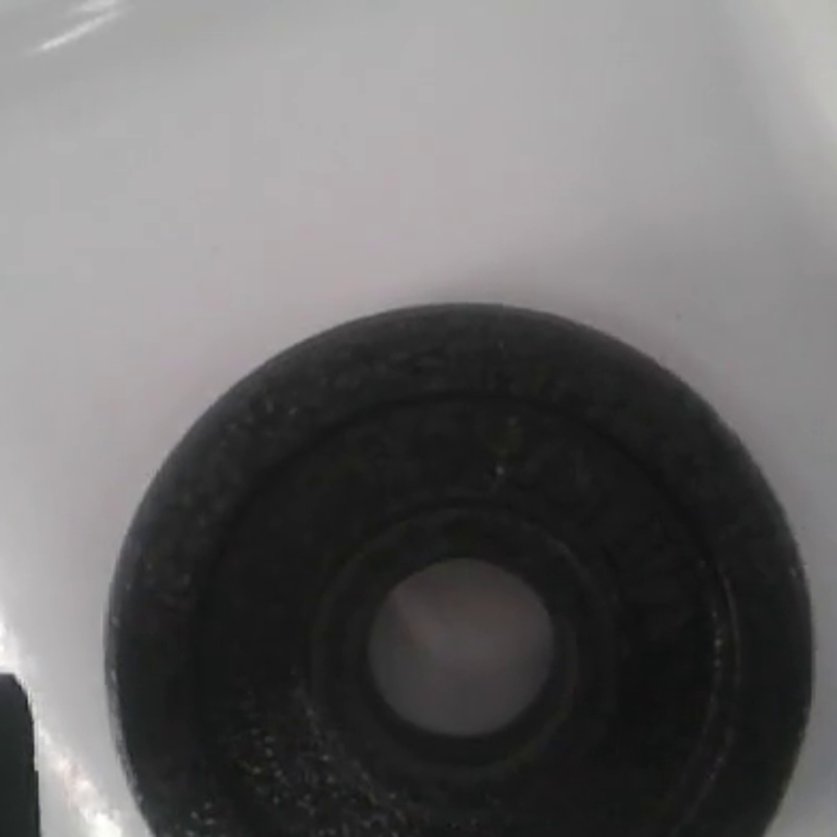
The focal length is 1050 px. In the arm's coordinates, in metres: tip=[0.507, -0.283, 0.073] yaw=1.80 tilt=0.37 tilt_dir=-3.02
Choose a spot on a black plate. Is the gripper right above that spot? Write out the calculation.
Black plate: pixel (461, 653)
Going straight down, the gripper lands at: (433, 693)
Offset right in the picture: about 0.004 m
Offset up in the picture: about 0.006 m
Picture right, in the arm's axes = (cos(yaw), sin(yaw)) = (cos(1.80), sin(1.80)) = (-0.227, 0.974)
Picture up, in the arm's axes = (-sin(yaw), cos(yaw)) = (-0.974, -0.227)
Move = offset right * picture right + offset up * picture up = 0.004 * (-0.227, 0.974) + 0.006 * (-0.974, -0.227) = (-0.007, 0.003) m
Goal = tip + move = (0.507, -0.283) + (-0.007, 0.003) = (0.500, -0.280) m
Distance to move = sqrt((-0.007)^2 + 0.003^2) = 0.008 m
Lined up (within 0.02 m)? 0.008 < 0.02, so yes
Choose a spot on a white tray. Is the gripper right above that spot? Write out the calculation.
White tray: pixel (178, 257)
Going straight down, the gripper lands at: (433, 693)
Offset right in the picture: about -0.039 m
Offset up in the picture: about 0.065 m
Picture right, in the arm's axes = (cos(yaw), sin(yaw)) = (cos(1.80), sin(1.80)) = (-0.227, 0.974)
Picture up, in the arm's axes = (-sin(yaw), cos(yaw)) = (-0.974, -0.227)
Move = offset right * picture right + offset up * picture up = -0.039 * (-0.227, 0.974) + 0.065 * (-0.974, -0.227) = (-0.054, -0.053) m
Goal = tip + move = (0.507, -0.283) + (-0.054, -0.053) = (0.453, -0.336) m
Distance to move = sqrt((-0.054)^2 + (-0.053)^2) = 0.076 m
Lined up (within 0.02 m)? 0.076 >= 0.02, so no
